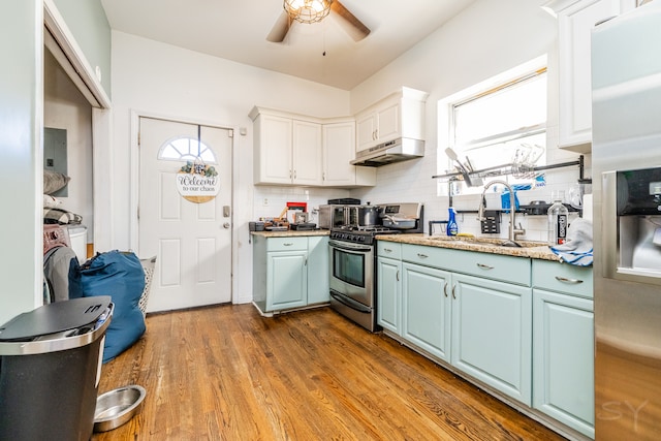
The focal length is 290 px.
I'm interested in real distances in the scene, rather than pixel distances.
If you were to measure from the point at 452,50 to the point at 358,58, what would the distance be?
113cm

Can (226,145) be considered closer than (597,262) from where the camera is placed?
No

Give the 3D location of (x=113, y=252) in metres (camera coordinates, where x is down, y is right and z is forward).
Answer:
(0.26, -1.79, 2.41)

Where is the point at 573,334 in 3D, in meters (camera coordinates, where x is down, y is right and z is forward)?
(0.53, 1.13, 1.35)

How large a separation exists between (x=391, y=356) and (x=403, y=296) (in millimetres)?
460

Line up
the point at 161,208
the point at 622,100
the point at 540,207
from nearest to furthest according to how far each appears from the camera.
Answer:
the point at 622,100, the point at 540,207, the point at 161,208

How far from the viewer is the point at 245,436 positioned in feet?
4.72

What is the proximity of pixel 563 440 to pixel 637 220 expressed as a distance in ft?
3.62

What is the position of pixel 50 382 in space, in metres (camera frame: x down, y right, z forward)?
(0.51, -0.87, 0.91)

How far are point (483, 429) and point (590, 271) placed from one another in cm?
93

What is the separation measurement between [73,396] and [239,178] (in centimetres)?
284

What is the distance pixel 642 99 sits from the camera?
1.08m

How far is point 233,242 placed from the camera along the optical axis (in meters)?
3.57

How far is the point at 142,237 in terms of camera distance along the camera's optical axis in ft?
10.3

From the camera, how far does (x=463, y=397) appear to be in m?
1.74

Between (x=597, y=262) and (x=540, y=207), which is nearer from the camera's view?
(x=597, y=262)

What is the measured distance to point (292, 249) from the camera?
10.3ft

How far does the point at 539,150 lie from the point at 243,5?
276 cm

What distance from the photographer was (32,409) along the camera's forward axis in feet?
2.90

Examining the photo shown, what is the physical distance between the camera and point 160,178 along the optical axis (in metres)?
3.23

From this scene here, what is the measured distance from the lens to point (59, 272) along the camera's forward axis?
178 centimetres

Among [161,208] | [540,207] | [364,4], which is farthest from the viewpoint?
[161,208]

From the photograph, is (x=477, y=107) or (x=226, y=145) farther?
(x=226, y=145)
